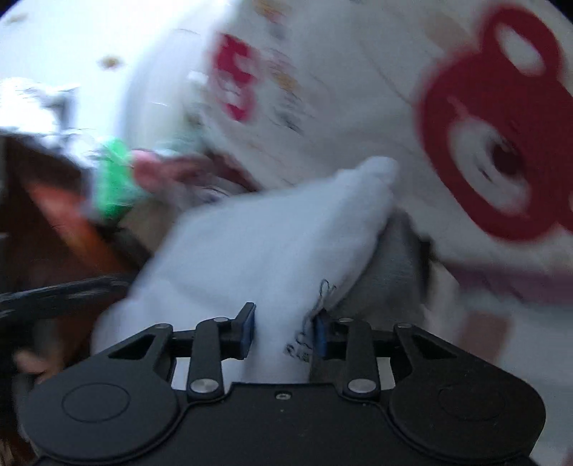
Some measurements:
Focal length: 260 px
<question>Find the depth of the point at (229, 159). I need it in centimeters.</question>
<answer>61.3 centimeters</answer>
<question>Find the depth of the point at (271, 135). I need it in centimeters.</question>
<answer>48.2 centimeters</answer>
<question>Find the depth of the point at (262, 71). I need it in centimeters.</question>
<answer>39.0 centimeters</answer>
